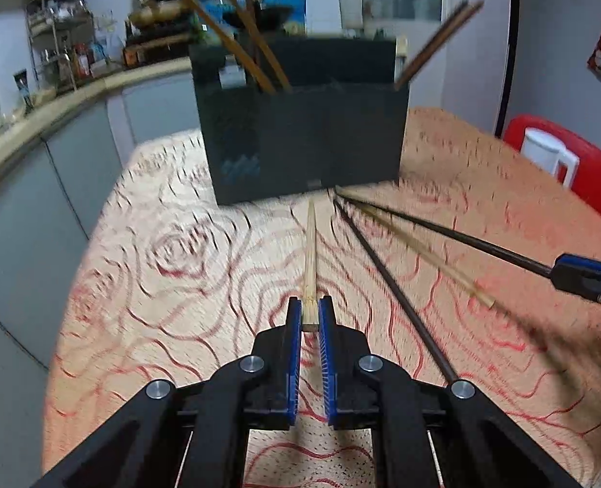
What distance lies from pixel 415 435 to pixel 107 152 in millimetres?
1200

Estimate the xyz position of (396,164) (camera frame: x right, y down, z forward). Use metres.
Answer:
(0.107, -0.089, 0.315)

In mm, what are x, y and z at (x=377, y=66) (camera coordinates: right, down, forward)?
(82, -191, 274)

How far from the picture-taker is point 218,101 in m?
0.23

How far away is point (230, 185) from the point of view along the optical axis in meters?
0.29

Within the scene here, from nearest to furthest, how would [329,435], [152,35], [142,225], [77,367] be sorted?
[329,435] < [77,367] < [142,225] < [152,35]

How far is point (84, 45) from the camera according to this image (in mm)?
934

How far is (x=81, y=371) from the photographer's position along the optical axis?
0.16m

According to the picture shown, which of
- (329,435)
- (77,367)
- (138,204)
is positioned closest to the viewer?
(329,435)

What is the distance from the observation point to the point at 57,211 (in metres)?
0.59

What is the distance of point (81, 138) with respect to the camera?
2.327 feet

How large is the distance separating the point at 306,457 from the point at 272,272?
14.0cm

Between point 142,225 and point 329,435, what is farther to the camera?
point 142,225

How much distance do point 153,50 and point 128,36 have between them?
35.1 centimetres

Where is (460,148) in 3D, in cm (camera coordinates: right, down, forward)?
(25.8, -15.3, 41.3)

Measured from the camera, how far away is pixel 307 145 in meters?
0.28

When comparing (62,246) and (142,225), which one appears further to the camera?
(62,246)

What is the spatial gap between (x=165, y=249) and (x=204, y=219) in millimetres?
52

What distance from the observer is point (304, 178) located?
0.990 feet

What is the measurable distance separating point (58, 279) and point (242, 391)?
0.78 metres

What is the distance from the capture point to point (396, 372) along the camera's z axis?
7.6 cm

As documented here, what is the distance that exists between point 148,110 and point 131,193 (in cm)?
82.2

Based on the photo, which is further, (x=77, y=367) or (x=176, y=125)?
(x=176, y=125)
